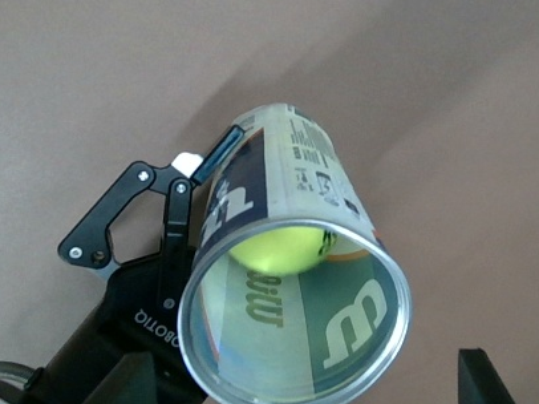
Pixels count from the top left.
**how far forward must the claw go to be level with the can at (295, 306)
In centimetres, please.**
Roughly 6.9 cm.

**What is the distance that the fingertips are from the ball in centimetres?**
Roughly 8.8 cm.

**Sighting down the gripper, is the can within 3.3 cm of that line? Reply YES or NO.**
YES.

